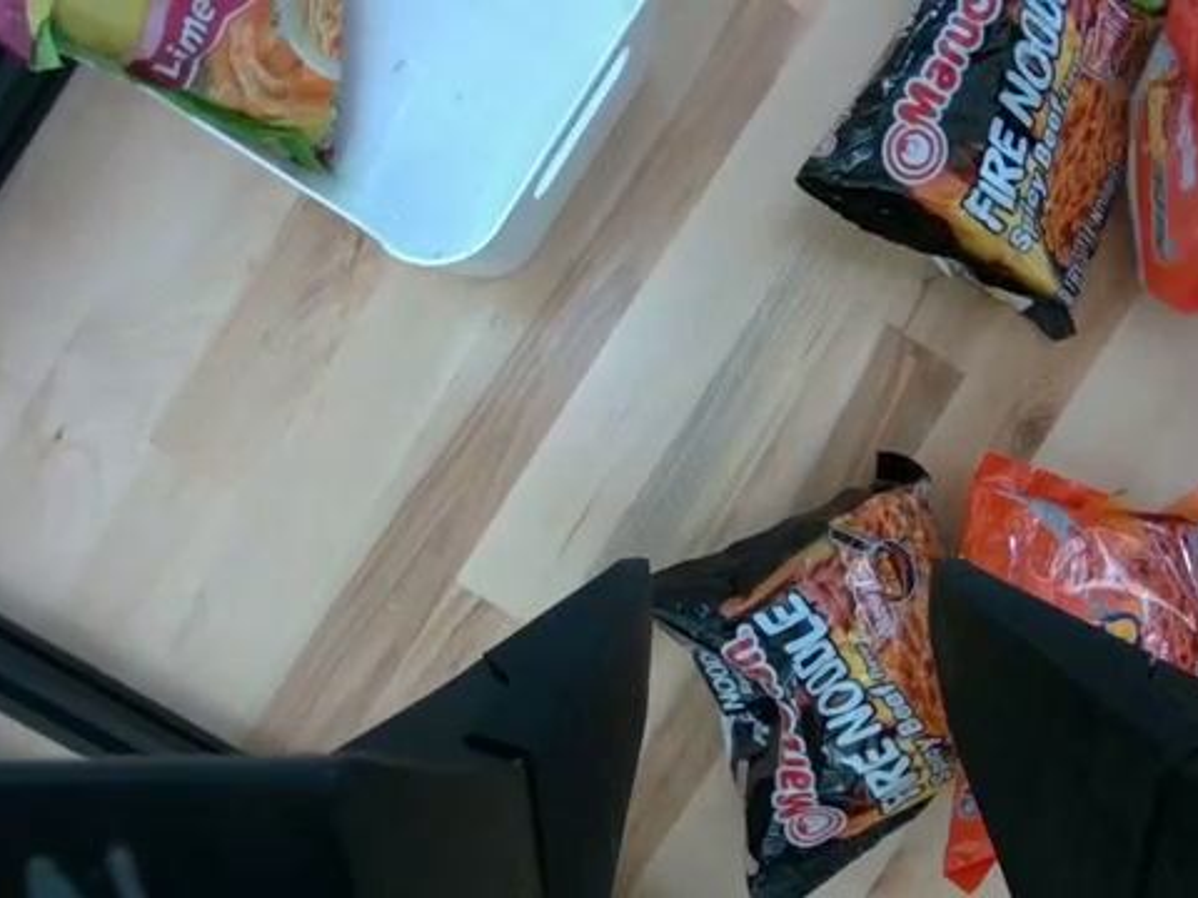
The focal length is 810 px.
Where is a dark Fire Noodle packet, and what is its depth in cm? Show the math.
Pixel: (822, 712)
Opposite edges: (784, 523), (887, 836)
Size in the image = √((887 - 784)² + (836 - 523)²) = 330 px
True size ≈ 12.5 cm
Depth = focal length × true size / size in the image = 810 × 12.5 / 330 = 30.7 cm
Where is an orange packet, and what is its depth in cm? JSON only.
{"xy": [1089, 562], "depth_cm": 29.1}
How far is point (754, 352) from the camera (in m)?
0.331
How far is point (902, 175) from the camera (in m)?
0.288
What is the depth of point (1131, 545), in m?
0.299
